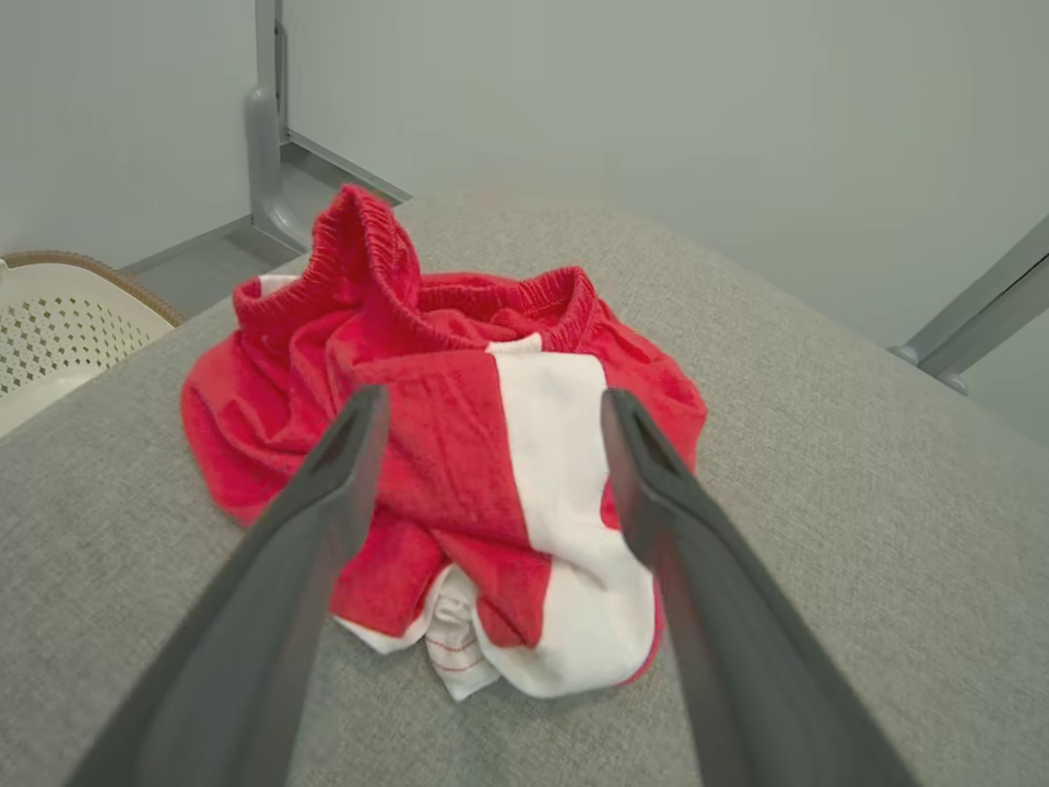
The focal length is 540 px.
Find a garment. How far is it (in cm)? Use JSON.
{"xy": [495, 572], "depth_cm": 14.8}
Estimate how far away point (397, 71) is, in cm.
74.7
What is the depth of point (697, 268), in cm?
36.6
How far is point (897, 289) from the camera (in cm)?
60.1
